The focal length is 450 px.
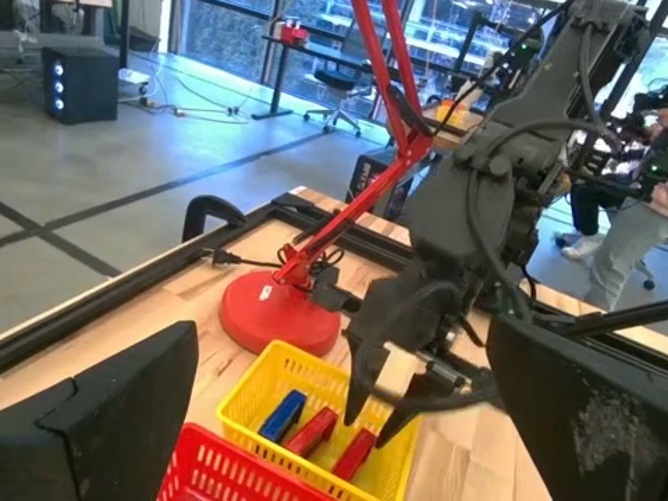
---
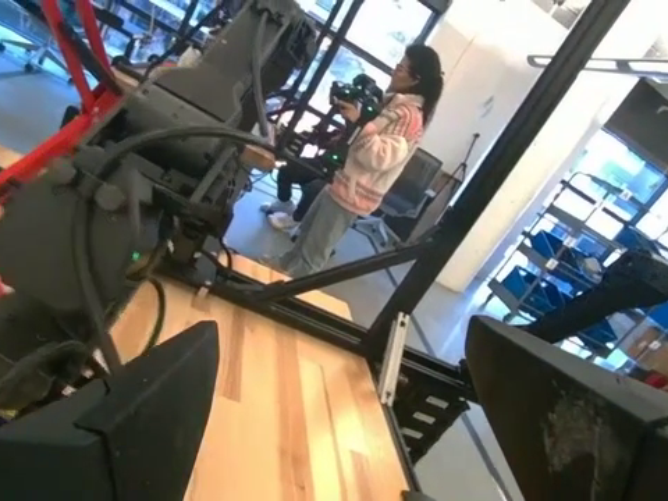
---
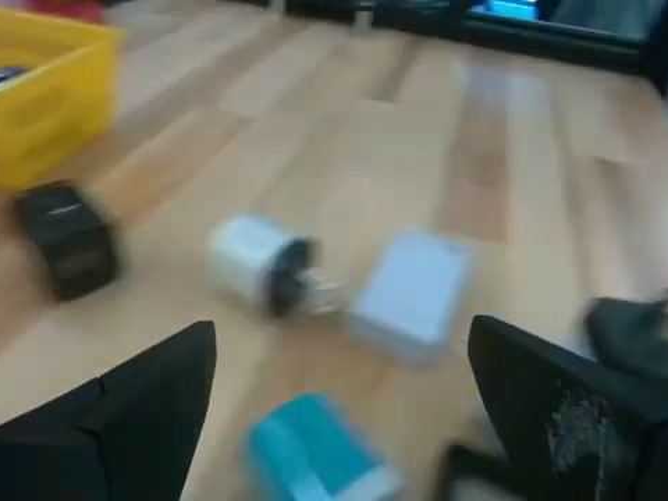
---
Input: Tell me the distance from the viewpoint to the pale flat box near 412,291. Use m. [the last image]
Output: 0.20
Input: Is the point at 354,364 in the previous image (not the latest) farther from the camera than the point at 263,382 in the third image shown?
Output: Yes.
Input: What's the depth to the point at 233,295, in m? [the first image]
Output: 0.55
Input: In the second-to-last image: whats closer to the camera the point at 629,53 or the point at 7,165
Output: point at 7,165
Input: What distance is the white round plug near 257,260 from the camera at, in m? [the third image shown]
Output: 0.18
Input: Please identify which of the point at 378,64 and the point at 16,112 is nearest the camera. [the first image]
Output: point at 378,64
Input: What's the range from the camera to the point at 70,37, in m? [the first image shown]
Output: 3.64
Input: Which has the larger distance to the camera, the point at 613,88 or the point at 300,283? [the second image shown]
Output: point at 613,88
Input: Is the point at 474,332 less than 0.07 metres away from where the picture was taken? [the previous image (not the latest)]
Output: No.
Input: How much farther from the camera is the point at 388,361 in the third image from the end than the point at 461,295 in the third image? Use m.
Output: 0.10
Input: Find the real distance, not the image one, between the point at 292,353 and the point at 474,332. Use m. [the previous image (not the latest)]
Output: 0.62
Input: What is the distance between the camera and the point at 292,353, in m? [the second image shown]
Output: 0.71
